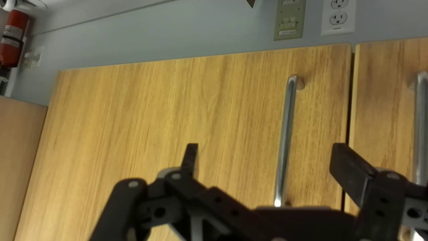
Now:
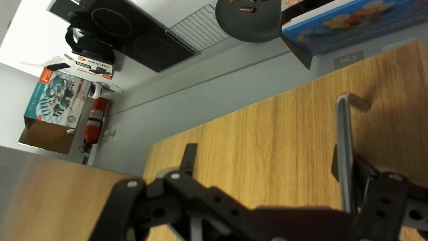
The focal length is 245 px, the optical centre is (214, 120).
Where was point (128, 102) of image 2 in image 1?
[55, 21]
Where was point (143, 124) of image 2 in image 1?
[72, 49]
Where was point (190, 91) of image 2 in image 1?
[126, 17]
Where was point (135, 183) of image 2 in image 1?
on the gripper
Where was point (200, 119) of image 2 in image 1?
[135, 51]
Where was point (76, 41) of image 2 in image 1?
out of view
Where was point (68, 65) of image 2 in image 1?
out of view
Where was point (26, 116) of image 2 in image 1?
out of view
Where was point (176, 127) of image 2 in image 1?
[108, 57]
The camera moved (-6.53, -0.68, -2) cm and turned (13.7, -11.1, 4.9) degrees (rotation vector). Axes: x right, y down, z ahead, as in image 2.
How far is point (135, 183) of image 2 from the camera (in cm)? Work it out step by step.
In image 1: it moves with the camera, so can't triangulate
Depth by eye ~ 10.8 cm
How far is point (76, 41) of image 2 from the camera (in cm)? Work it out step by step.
In image 1: out of view, so can't triangulate
Depth by eye ~ 105.9 cm
